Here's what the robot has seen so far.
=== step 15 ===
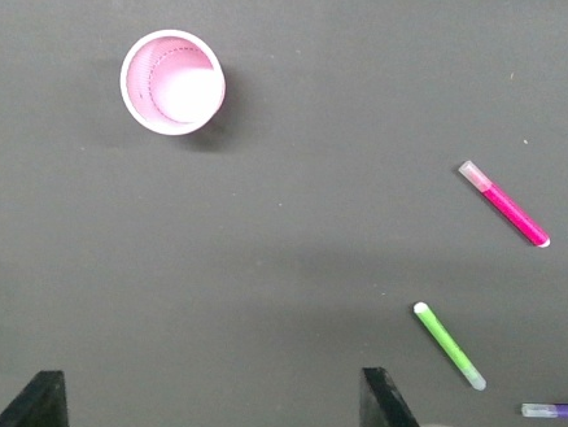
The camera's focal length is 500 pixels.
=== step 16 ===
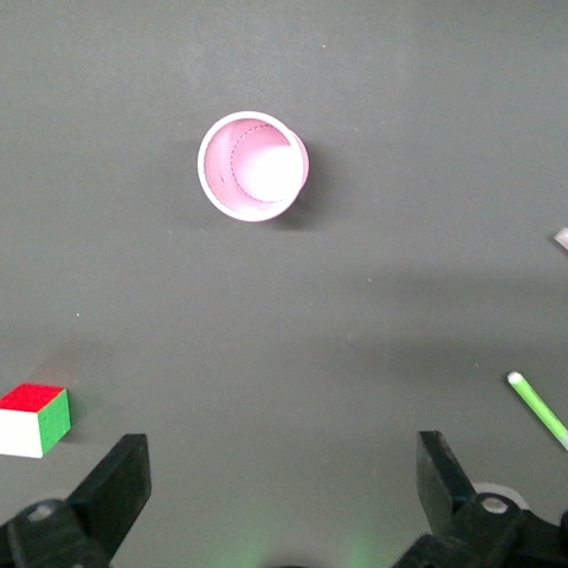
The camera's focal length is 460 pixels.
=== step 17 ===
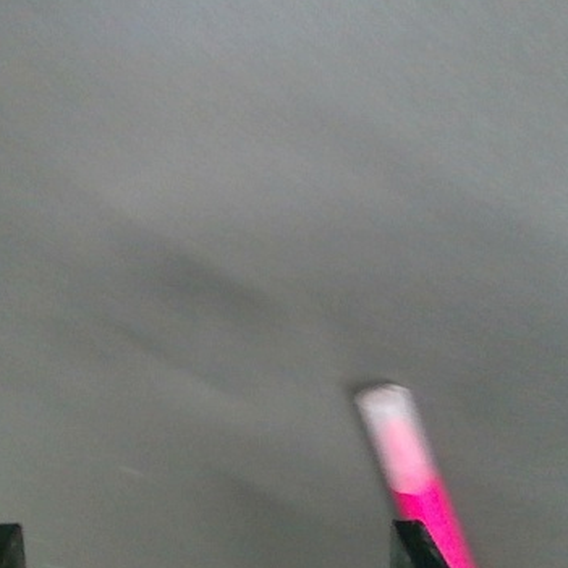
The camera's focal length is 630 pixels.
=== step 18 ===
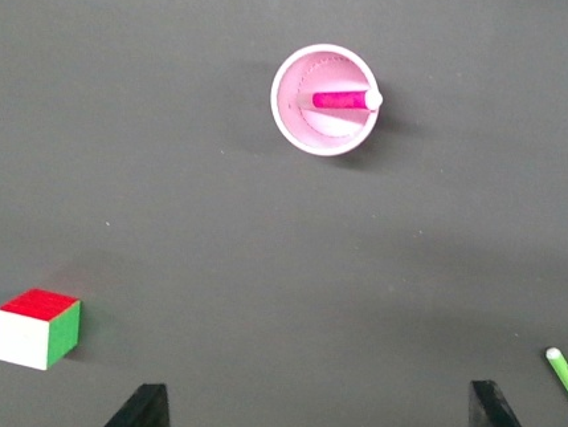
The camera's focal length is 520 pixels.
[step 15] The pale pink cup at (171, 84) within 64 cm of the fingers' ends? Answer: Yes
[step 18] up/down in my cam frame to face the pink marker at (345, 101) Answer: Direction: up.
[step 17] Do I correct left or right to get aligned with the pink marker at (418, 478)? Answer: Looks like right.
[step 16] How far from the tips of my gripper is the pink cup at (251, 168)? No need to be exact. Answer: roughly 37 cm
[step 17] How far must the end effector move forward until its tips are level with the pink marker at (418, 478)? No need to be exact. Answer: 6 cm ahead.
